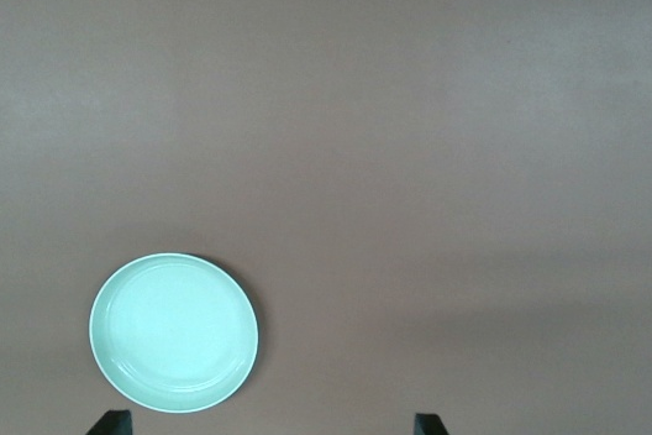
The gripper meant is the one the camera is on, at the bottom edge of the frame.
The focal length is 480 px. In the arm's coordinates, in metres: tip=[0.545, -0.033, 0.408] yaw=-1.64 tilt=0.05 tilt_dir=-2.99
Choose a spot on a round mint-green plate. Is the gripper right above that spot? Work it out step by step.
Round mint-green plate: at (173, 323)
Going straight down, the gripper lands at: (293, 245)
Error right in the picture: about -0.146 m
Error up in the picture: about -0.093 m
Picture right, in the arm's axes = (cos(yaw), sin(yaw)) = (cos(-1.64), sin(-1.64)) = (-0.069, -0.998)
Picture up, in the arm's axes = (-sin(yaw), cos(yaw)) = (0.998, -0.069)
Move = error right * picture right + error up * picture up = -0.146 * (-0.069, -0.998) + (-0.093) * (0.998, -0.069) = (-0.083, 0.152) m
Target = tip + move = (0.545, -0.033) + (-0.083, 0.152) = (0.462, 0.119) m
Length of the move = sqrt((-0.083)^2 + 0.152^2) = 0.173 m
Lined up (within 0.02 m)? 0.173 >= 0.02, so no
